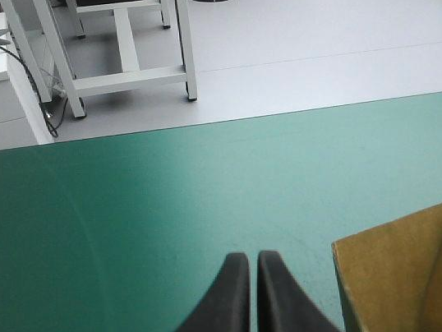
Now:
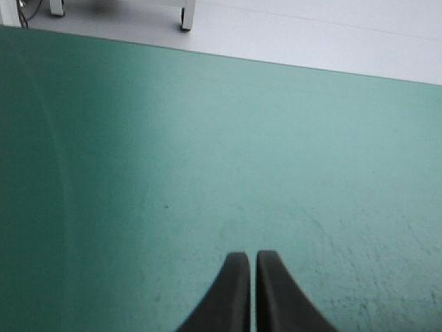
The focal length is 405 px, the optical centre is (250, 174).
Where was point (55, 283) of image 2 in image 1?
[97, 331]
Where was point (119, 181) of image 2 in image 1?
[135, 243]
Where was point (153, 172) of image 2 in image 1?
[160, 230]
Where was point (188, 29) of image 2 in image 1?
[194, 99]
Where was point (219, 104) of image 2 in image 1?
[208, 163]
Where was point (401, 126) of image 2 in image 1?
[368, 142]
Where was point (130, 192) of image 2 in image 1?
[144, 250]
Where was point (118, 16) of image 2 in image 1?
[132, 103]
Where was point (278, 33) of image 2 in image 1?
[276, 80]
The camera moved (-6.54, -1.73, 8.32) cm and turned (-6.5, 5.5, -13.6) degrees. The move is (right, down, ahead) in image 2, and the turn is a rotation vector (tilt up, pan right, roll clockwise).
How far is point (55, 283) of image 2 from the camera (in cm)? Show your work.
In image 1: (97, 331)
Lens distortion: small
Corrected for the turn = (97, 331) rotated by (6.5, -5.5, 13.6) degrees = (29, 242)
Disparity in y = 242 - 283 = -41 px
Pixels from centre = 242 - 174 = 68 px
Depth = (focal length * move down - pixels from centre * move ahead) / disparity = (405 * (-1.73) - 68 * 8.32) / (-41) = (-700.65 - 565.76) / (-41) = -1266.41 / (-41) = 30.9 cm
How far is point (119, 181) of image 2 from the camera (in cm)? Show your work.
In image 1: (135, 243)
Lens distortion: small
Corrected for the turn = (135, 243) rotated by (6.5, -5.5, 13.6) degrees = (85, 164)
Disparity in x = 85 - 119 = -34 px
Pixels from centre = 85 - 250 = -165 px
Depth = (focal length * move right - pixels from centre * move ahead) / disparity = (405 * (-6.54) - (-165) * 8.32) / (-34) = (-2648.7 - (-1372.8)) / (-34) = -1275.9 / (-34) = 37.5 cm
